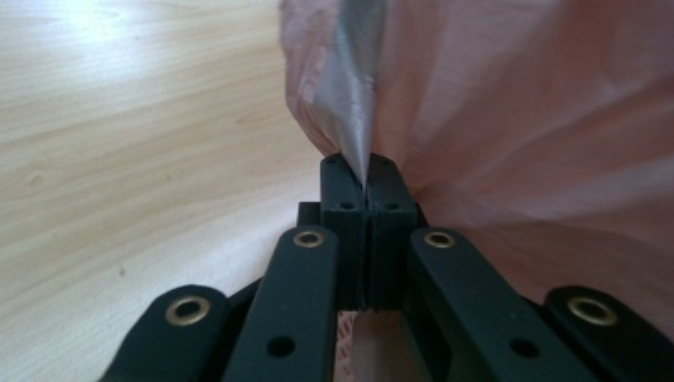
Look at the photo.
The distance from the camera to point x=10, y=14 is 0.313 m.
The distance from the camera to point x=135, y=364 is 0.049 m.
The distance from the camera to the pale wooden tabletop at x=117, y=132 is 0.285 m.
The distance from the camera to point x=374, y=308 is 0.090 m.
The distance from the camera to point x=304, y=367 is 0.047 m.
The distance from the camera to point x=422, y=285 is 0.071 m.
